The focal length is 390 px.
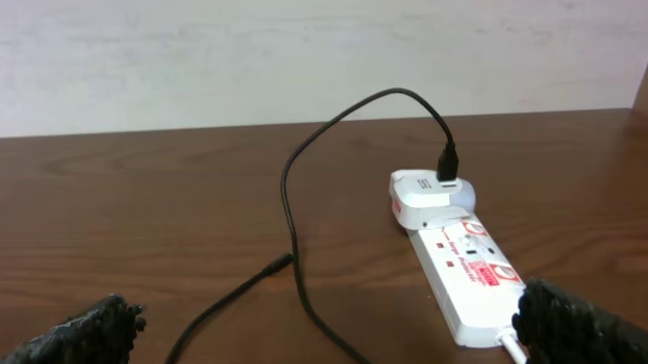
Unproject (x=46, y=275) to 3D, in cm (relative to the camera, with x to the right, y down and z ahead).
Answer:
(-24.5, 8.3, 33.3)

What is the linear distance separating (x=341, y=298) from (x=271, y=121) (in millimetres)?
367

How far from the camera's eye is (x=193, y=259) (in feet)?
1.14

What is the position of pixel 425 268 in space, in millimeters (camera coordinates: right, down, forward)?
(85, 73, 327)

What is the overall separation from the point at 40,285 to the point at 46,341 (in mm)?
323

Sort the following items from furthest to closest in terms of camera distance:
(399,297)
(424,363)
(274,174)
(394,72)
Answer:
(394,72), (274,174), (399,297), (424,363)

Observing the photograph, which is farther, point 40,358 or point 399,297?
point 399,297

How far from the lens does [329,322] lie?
0.29m

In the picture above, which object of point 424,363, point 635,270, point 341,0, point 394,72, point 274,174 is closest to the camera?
point 424,363

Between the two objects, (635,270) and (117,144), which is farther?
(117,144)

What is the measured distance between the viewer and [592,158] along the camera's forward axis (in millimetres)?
495

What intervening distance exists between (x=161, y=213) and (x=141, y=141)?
202 millimetres

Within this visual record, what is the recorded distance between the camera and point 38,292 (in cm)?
31.6

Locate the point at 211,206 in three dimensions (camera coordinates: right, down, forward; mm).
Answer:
(-122, 27, 418)

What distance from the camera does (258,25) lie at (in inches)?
21.02

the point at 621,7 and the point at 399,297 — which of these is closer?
the point at 399,297

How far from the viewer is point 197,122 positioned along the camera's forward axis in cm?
59.7

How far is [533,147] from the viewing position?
0.52m

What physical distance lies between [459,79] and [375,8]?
169 mm

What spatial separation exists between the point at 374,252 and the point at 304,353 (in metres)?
0.12

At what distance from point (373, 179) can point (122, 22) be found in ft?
1.31

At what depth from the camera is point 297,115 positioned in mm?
605

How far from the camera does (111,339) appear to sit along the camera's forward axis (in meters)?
0.08
